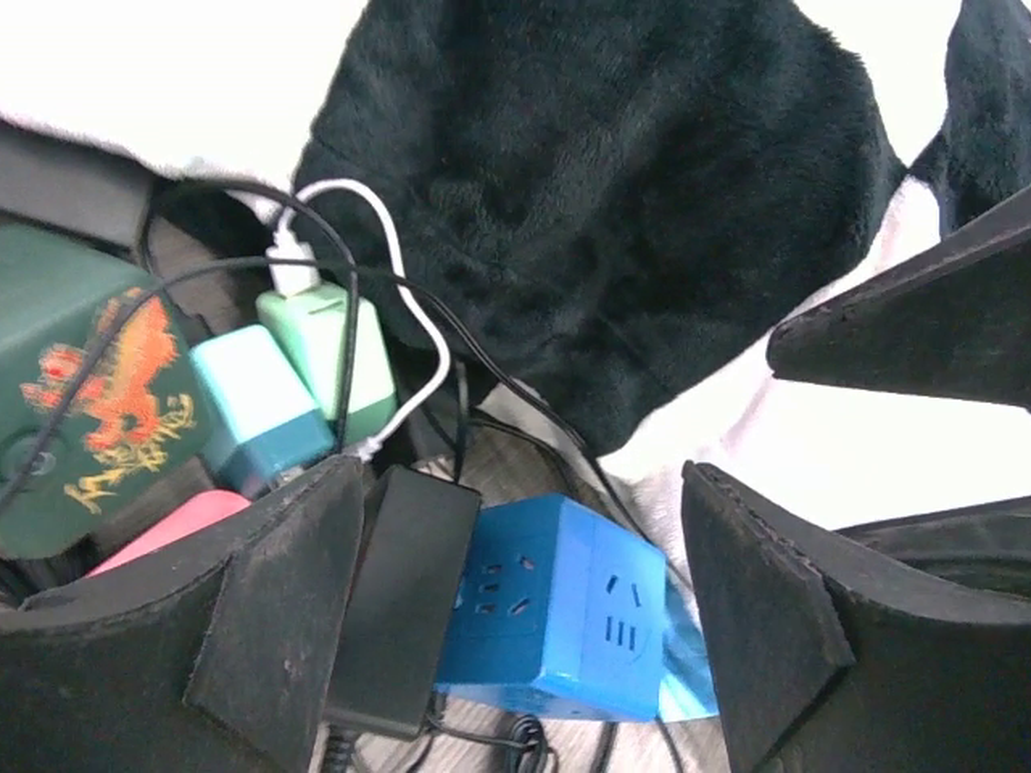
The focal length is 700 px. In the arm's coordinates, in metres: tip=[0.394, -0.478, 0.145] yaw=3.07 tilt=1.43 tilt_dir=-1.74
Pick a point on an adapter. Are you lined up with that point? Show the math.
Adapter: pixel (269, 435)
Where the gripper would land if lowered vertically: (399, 545)
Error right in the image ≈ -0.036 m
Error up in the image ≈ 0.029 m
Image right, in the arm's axes = (cos(yaw), sin(yaw)) = (cos(3.07), sin(3.07)) = (-0.997, 0.072)
Image up, in the arm's axes = (-sin(yaw), cos(yaw)) = (-0.072, -0.997)
Move = error right × image right + error up × image up = -0.036 × (-0.997, 0.072) + 0.029 × (-0.072, -0.997) = (0.034, -0.032) m
Target = tip + move = (0.394, -0.478) + (0.034, -0.032) = (0.428, -0.510) m
Length of the move = √(0.034² + (-0.032)²) = 0.047 m
Lined up (within 0.02 m)? 0.047 ≥ 0.02, so no
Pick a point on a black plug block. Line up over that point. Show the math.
Black plug block: pixel (421, 508)
Where the gripper would land if lowered vertically: (399, 545)
Error right in the image ≈ 0.005 m
Error up in the image ≈ 0.011 m
Image right, in the arm's axes = (cos(yaw), sin(yaw)) = (cos(3.07), sin(3.07)) = (-0.997, 0.072)
Image up, in the arm's axes = (-sin(yaw), cos(yaw)) = (-0.072, -0.997)
Move = error right × image right + error up × image up = 0.005 × (-0.997, 0.072) + 0.011 × (-0.072, -0.997) = (-0.006, -0.011) m
Target = tip + move = (0.394, -0.478) + (-0.006, -0.011) = (0.388, -0.489) m
Length of the move = √((-0.006)² + (-0.011)²) = 0.013 m
Lined up already (within 0.02 m)? 0.013 < 0.02, so yes
